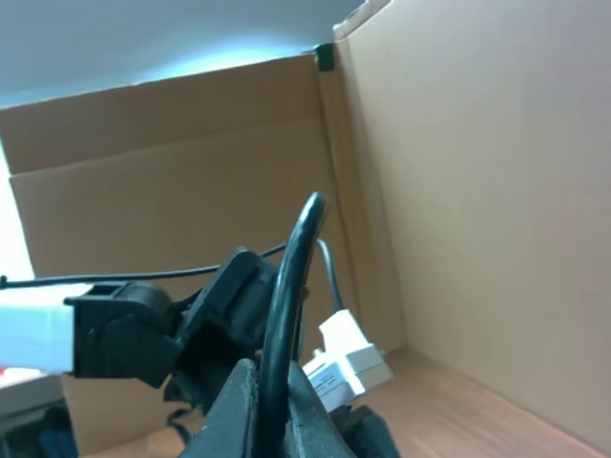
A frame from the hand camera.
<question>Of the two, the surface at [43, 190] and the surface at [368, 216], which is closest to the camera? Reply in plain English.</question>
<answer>In the depth comparison of the surface at [43, 190] and the surface at [368, 216], the closer one is the surface at [43, 190].</answer>
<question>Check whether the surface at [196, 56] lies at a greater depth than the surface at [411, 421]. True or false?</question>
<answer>true</answer>
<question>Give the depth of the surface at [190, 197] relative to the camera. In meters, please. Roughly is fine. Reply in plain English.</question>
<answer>The camera depth at the surface at [190, 197] is 0.90 metres.</answer>
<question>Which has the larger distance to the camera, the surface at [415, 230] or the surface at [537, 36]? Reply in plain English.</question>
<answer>Ranking the surface at [415, 230] and the surface at [537, 36] by depth, the farther comes out as the surface at [415, 230].</answer>
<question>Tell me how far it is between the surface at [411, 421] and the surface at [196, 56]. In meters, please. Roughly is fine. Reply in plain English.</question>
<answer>A straight line from the surface at [411, 421] to the surface at [196, 56] would be 2.13 metres long.</answer>
